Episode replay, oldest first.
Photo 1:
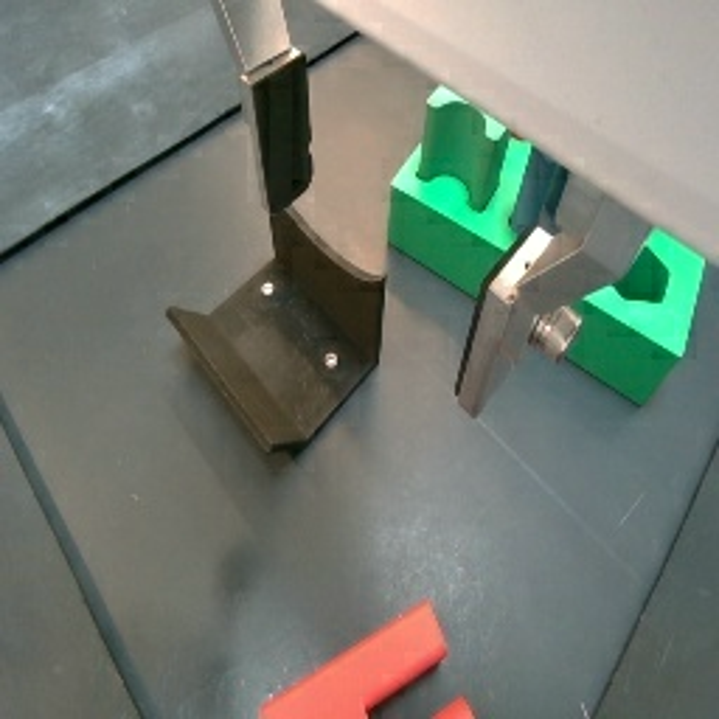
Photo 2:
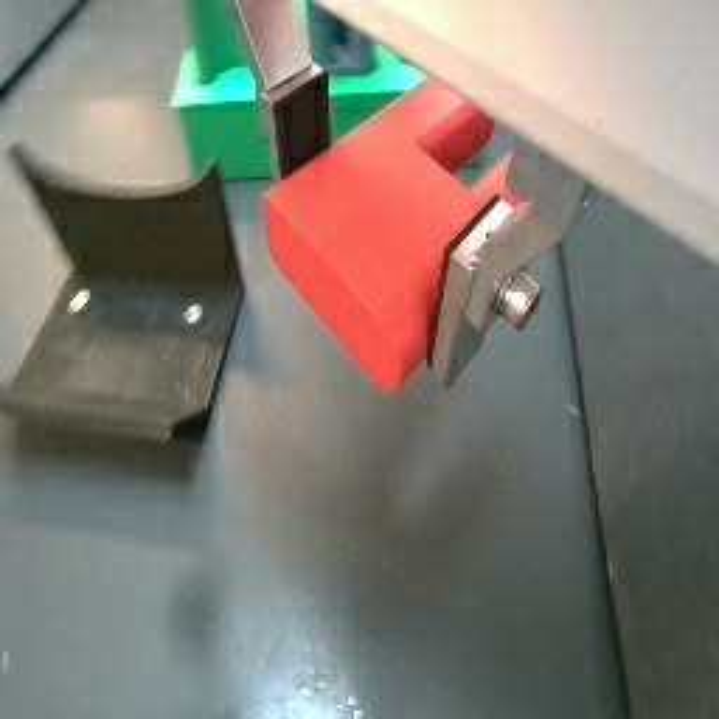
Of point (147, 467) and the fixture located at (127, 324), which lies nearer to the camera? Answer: Pretty sure it's point (147, 467).
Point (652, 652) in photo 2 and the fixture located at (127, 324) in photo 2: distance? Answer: Somewhere around 29.6 cm.
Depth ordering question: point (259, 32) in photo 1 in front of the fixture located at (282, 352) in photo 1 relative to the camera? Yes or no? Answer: Yes
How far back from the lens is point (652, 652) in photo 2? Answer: 17.3 cm, roughly.
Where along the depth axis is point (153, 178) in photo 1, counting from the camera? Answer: The depth is 43.9 cm.
